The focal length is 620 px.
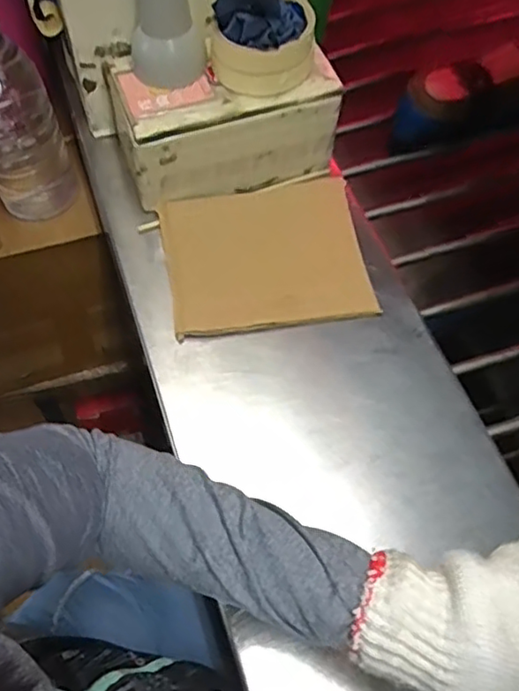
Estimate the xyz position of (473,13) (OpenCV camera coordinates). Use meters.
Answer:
(0.296, -0.463, 0.943)

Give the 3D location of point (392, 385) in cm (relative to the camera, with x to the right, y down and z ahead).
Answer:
(10.6, 3.4, 51.5)

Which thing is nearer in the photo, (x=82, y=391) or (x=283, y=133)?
(x=283, y=133)

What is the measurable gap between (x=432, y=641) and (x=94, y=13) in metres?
0.566

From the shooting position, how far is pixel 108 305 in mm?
806

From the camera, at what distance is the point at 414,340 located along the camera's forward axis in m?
0.543

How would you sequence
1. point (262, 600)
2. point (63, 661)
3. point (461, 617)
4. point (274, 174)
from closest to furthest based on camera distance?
1. point (461, 617)
2. point (262, 600)
3. point (63, 661)
4. point (274, 174)

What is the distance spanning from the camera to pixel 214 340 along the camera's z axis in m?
0.533

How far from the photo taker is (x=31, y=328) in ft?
2.614

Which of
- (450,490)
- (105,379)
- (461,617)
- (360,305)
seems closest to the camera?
(461,617)

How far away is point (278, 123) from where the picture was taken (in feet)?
1.879

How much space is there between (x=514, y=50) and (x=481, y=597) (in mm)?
647

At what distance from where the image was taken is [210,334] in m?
0.535

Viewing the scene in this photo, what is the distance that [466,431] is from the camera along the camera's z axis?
490 millimetres

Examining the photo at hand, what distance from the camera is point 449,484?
471 mm

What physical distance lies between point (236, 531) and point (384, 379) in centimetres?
23.6

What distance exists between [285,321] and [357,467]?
0.143 meters

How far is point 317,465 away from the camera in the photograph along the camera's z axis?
18.85 inches

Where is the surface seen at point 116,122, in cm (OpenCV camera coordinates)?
(-15.2, -23.4, 65.7)

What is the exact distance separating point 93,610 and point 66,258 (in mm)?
399

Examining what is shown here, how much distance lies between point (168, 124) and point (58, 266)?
0.823 feet

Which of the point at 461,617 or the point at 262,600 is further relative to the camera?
the point at 262,600

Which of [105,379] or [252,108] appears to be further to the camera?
[105,379]
